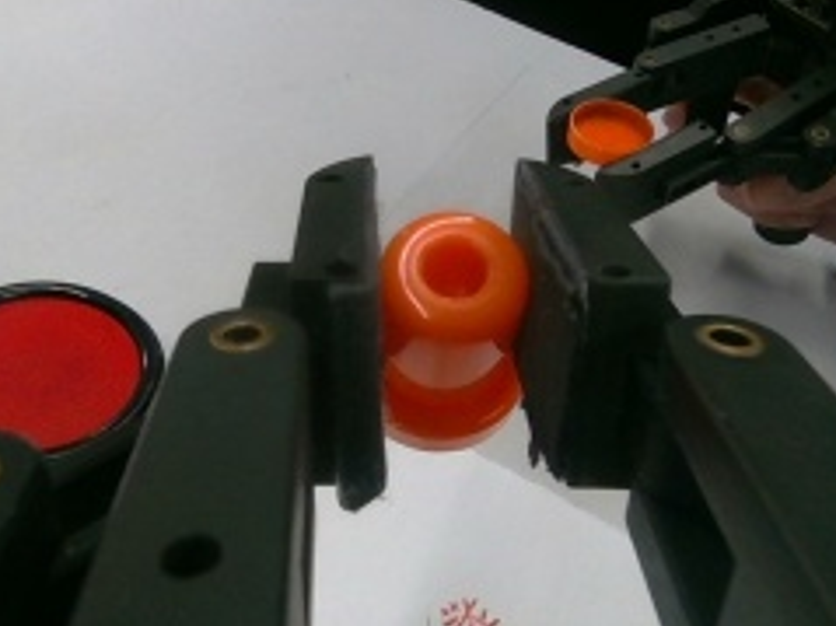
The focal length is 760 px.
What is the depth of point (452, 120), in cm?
39.2
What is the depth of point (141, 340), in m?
0.23
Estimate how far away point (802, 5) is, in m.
0.26
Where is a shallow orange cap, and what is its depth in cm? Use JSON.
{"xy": [610, 131], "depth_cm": 24.5}
